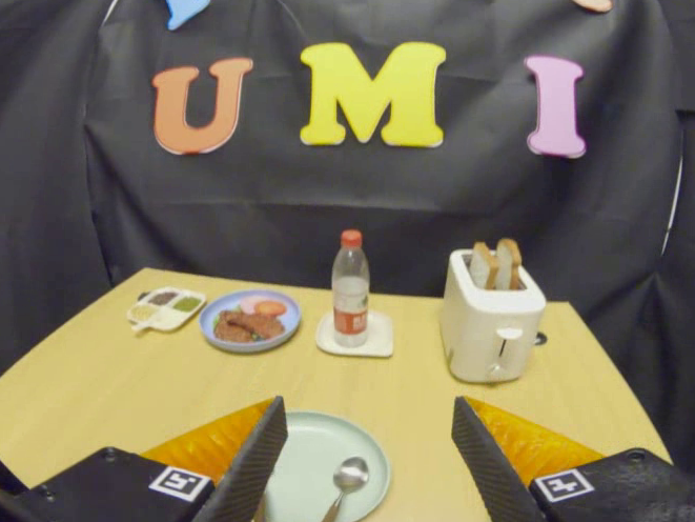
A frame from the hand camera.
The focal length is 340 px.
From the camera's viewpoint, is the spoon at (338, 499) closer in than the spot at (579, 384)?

yes

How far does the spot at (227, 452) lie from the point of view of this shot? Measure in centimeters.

around 9.5 cm

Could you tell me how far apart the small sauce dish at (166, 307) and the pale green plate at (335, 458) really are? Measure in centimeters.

around 50.7 cm

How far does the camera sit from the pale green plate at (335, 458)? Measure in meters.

around 0.344 m

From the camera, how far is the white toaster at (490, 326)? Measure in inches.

around 16.5 in

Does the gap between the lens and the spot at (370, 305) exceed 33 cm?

yes

